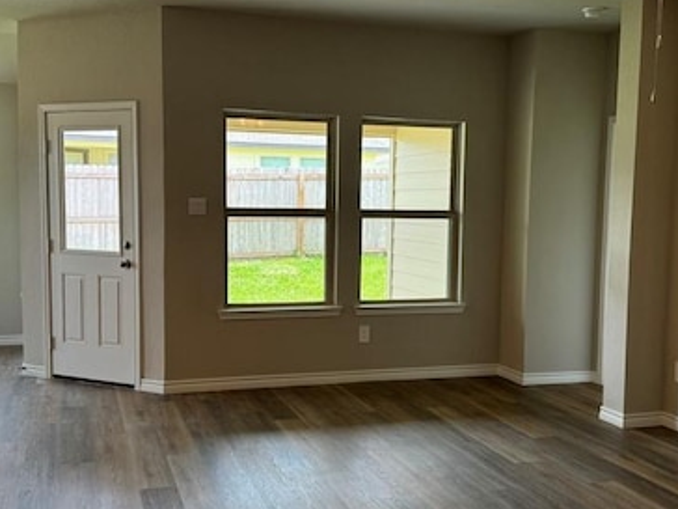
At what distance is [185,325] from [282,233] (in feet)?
3.06

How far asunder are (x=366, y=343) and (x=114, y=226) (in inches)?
77.9

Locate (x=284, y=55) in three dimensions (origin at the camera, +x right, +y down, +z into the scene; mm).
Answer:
(-376, -1365, 5235)

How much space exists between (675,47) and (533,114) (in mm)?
1210

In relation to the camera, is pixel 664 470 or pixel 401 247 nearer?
pixel 664 470

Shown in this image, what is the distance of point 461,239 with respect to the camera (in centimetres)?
575

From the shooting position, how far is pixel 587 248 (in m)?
5.64

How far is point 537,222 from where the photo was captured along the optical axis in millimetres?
5518

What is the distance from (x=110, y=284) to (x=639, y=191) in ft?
11.5

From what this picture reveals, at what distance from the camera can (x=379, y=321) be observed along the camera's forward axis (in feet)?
18.4

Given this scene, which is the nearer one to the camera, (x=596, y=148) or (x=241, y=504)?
(x=241, y=504)

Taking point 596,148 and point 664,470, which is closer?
point 664,470

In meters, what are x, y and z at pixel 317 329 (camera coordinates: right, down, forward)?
(-0.15, 0.54, 5.48)

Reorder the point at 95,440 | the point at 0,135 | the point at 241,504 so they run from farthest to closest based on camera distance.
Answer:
the point at 0,135
the point at 95,440
the point at 241,504

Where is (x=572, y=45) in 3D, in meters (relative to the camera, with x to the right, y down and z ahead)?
(1.69, -1.50, 5.47)

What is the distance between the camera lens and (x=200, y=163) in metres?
5.15

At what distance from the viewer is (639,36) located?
173 inches

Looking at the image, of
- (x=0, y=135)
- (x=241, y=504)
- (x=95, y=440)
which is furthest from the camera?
(x=0, y=135)

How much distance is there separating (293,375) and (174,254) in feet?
3.97

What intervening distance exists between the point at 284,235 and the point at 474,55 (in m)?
1.96

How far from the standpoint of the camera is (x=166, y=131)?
5.05m

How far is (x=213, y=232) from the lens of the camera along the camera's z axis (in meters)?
5.21

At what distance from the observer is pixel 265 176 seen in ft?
17.5
